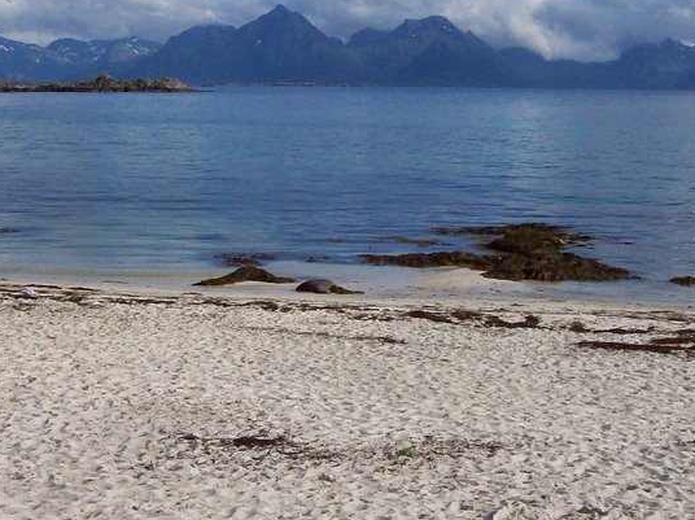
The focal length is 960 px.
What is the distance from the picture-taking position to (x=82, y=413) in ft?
47.8

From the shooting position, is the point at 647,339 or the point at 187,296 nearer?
the point at 647,339

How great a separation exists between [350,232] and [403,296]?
13.0 metres

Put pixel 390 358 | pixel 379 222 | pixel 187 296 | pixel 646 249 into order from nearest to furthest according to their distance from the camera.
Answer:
1. pixel 390 358
2. pixel 187 296
3. pixel 646 249
4. pixel 379 222

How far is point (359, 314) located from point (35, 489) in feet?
43.8

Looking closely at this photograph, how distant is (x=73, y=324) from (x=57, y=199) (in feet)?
101

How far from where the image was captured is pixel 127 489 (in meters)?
11.4

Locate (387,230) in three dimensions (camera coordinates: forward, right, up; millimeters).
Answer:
(41206, 1711, 1277)

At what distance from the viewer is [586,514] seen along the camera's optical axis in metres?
10.7

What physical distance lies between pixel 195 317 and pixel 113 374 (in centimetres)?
597

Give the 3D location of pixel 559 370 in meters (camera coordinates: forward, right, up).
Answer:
(18.14, 4.03, -2.10)

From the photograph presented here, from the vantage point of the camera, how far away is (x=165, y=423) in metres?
14.2

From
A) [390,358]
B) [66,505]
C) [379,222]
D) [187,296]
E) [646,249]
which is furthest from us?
[379,222]

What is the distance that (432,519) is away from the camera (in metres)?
10.5

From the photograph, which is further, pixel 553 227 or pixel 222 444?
pixel 553 227

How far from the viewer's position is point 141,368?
57.3ft

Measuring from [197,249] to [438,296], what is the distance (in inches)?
474

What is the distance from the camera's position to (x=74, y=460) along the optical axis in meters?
12.4

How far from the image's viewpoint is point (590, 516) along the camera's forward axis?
1066 centimetres

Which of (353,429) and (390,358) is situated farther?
(390,358)

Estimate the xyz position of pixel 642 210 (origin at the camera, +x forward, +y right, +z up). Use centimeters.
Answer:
(4694, 1459, 243)

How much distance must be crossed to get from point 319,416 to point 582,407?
14.1ft

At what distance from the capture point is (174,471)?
12.1 m
